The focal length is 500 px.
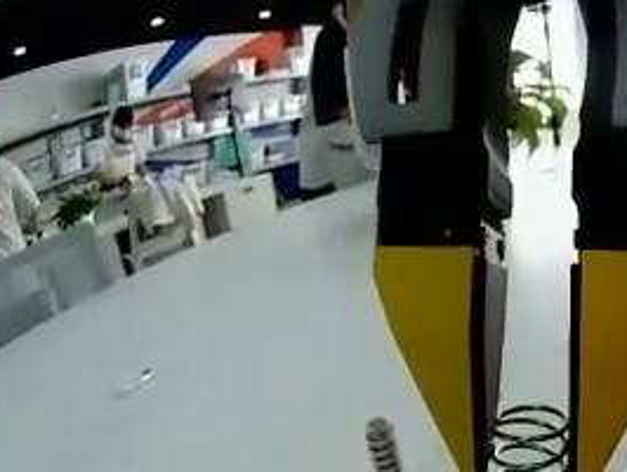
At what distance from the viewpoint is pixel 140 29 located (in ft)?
11.868

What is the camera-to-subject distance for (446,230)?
8.8 centimetres

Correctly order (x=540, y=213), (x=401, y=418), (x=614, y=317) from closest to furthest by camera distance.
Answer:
(x=614, y=317), (x=401, y=418), (x=540, y=213)

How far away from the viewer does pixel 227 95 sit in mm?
3452

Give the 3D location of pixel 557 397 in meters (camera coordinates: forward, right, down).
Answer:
(0.290, 0.161, 0.108)

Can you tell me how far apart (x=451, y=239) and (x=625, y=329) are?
0.114 feet

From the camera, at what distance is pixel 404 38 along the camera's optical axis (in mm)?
100

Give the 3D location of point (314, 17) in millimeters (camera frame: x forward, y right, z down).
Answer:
(4445, -141, -2049)

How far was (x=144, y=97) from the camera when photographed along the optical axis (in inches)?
145.96

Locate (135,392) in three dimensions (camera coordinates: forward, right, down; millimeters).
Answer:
(485, -197, 147)

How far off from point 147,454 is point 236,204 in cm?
250.1

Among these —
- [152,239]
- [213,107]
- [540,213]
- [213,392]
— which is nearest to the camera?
[213,392]

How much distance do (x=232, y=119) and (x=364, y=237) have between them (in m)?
2.949

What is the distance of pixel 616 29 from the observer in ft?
0.251

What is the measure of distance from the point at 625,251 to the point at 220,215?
2.758 m

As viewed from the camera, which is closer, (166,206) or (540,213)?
(540,213)

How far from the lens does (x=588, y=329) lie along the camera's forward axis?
71mm

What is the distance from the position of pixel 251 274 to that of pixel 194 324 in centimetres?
17.7

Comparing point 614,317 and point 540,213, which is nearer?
point 614,317

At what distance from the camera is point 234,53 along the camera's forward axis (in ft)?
13.762

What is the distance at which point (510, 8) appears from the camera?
0.105 meters

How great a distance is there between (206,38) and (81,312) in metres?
3.642

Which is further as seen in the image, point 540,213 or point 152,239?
point 152,239
